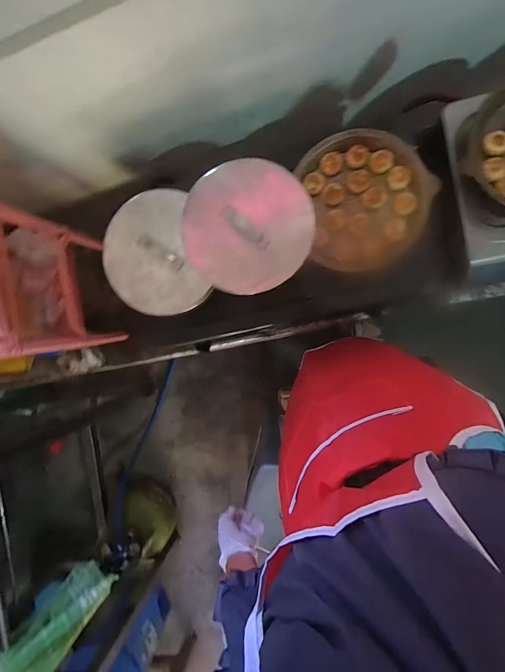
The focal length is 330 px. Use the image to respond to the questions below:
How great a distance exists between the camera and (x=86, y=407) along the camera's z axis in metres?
1.270

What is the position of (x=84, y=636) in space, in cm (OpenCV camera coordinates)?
(-60.3, 108.0, 119.7)

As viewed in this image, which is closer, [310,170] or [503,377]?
[310,170]

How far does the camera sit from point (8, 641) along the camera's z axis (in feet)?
2.172

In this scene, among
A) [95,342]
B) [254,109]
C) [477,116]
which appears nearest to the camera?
[477,116]

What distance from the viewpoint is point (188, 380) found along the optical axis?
138.7cm

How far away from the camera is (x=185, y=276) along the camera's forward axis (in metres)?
0.705

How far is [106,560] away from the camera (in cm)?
110.4

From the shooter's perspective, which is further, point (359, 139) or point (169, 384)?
point (169, 384)

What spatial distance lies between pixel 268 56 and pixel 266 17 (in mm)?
69

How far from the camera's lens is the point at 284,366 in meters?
1.381

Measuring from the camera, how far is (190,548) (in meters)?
1.404

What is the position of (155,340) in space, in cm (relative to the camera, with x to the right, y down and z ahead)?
(-36.5, 1.8, 125.3)

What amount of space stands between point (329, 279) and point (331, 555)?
76.7 cm

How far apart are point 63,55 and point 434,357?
151.6 centimetres

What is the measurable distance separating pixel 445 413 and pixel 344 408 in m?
0.139

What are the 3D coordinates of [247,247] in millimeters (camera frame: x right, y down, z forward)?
(-9, -169, 640)

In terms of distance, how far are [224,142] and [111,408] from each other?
3.455ft

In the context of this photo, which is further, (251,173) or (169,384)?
(169,384)

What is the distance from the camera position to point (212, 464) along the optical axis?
1.448m

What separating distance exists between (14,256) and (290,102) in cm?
77.0

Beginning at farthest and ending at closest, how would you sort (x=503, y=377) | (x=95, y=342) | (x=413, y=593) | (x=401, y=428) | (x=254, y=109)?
(x=503, y=377)
(x=254, y=109)
(x=95, y=342)
(x=401, y=428)
(x=413, y=593)

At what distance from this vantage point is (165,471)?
1362 mm
